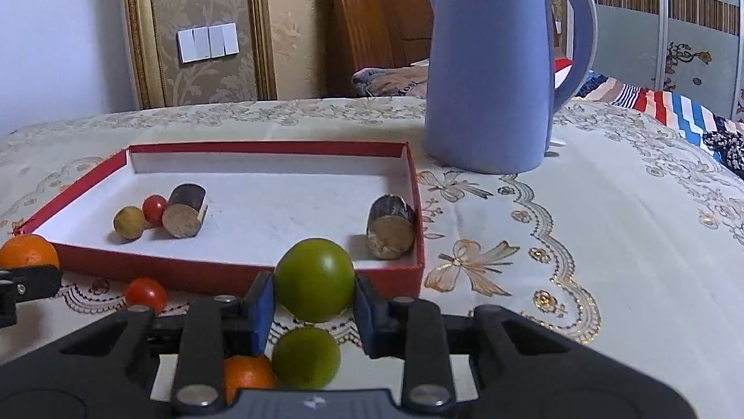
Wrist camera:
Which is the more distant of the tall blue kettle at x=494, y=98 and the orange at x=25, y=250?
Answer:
the tall blue kettle
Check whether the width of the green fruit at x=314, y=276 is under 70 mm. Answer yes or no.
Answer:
yes
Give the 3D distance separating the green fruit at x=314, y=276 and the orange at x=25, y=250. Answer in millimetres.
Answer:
approximately 181 mm
